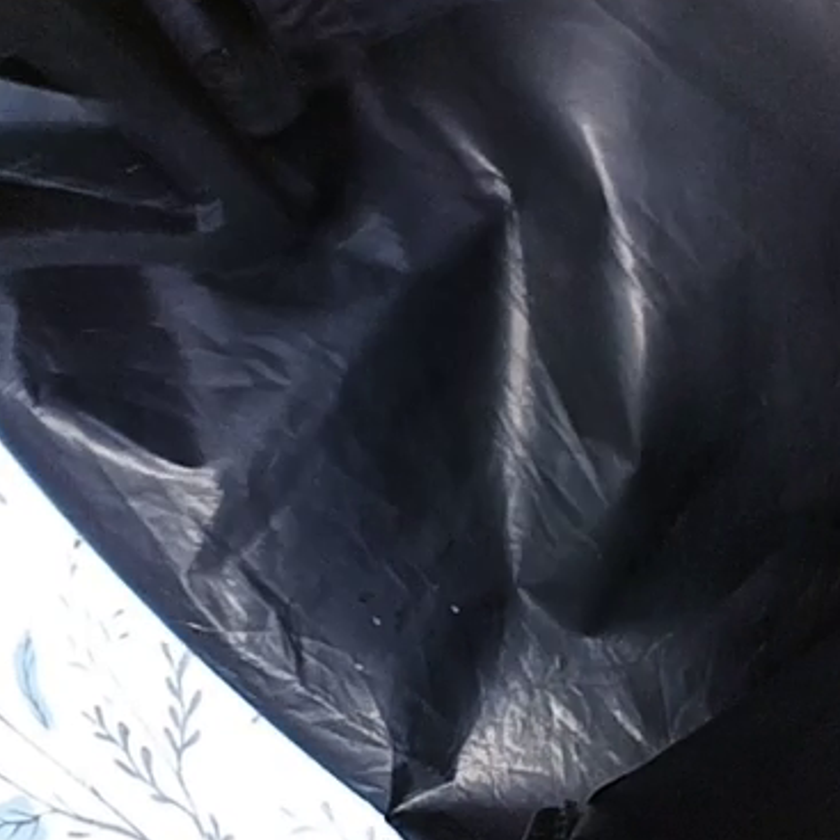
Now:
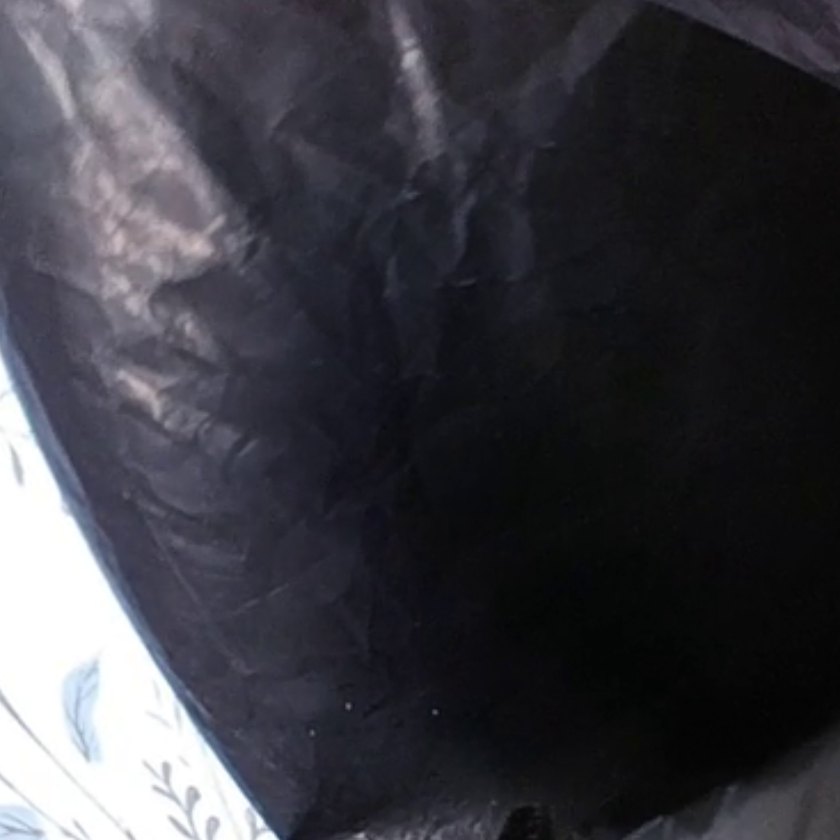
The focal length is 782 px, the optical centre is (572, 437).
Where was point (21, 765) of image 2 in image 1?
[7, 755]
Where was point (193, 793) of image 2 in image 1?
[123, 728]
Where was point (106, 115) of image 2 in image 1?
out of view
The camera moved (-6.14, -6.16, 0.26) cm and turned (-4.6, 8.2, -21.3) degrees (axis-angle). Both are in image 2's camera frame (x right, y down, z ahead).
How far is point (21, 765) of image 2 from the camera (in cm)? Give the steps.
Same point in image 1: (7, 755)
Lens distortion: too large to triangulate
Depth by eye ≈ 12.7 cm
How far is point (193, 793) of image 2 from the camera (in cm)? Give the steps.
Same point in image 1: (123, 728)
Lens distortion: too large to triangulate
Depth by eye ≈ 13.2 cm
